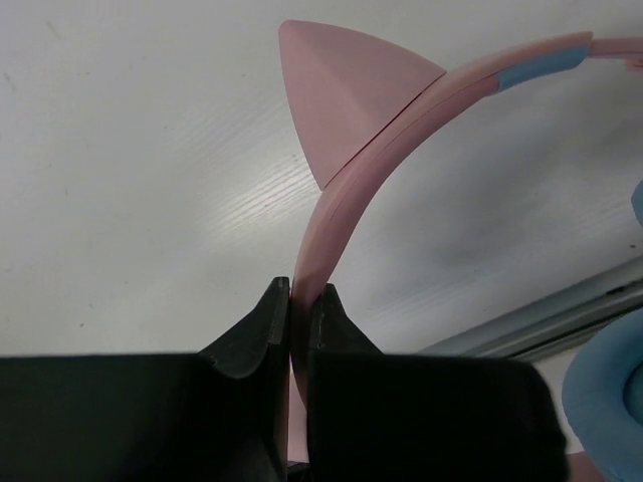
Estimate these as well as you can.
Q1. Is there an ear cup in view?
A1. yes

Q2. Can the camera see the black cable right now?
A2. no

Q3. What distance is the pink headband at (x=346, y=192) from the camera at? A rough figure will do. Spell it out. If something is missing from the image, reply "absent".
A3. twelve centimetres

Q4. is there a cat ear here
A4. yes

